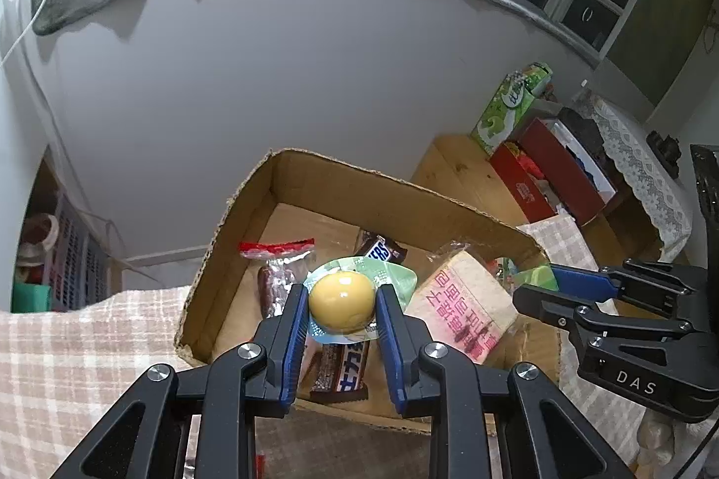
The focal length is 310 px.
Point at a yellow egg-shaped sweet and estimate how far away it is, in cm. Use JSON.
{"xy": [341, 297], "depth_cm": 11.0}
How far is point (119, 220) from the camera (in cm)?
64.7
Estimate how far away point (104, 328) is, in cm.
16.7
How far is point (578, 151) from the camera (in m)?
0.707
